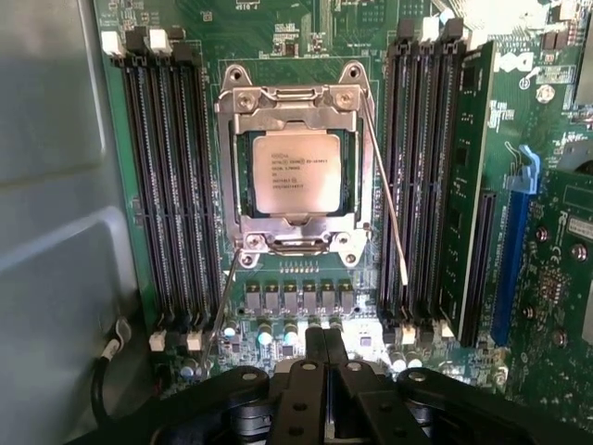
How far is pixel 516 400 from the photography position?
19.7 cm

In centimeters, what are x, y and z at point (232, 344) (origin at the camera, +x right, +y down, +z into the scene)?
(-3.8, 7.0, 21.7)

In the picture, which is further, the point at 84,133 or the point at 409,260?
the point at 409,260

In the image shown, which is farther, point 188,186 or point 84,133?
point 188,186

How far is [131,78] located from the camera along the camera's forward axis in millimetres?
169

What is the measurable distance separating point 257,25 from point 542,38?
13.4cm

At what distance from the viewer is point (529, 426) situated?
75 mm

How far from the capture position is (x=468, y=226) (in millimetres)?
166

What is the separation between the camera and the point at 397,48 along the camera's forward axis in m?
0.157

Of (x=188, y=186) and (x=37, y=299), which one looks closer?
(x=37, y=299)

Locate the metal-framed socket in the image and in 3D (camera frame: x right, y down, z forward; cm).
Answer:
(243, 158), at (-2.6, -3.4, 18.3)

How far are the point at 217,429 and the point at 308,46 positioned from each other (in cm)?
15.9

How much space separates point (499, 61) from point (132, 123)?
0.179 meters

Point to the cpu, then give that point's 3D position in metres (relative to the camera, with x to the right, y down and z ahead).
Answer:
[296,172], at (0.000, -0.026, 0.180)

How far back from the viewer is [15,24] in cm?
12.4

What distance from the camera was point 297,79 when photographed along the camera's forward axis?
0.573 feet

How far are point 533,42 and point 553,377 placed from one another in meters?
0.157

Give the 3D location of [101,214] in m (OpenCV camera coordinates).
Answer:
(-0.095, -0.006, 0.176)

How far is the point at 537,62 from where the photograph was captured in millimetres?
172

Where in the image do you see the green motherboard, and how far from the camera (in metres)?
(306, 42), 0.170 metres
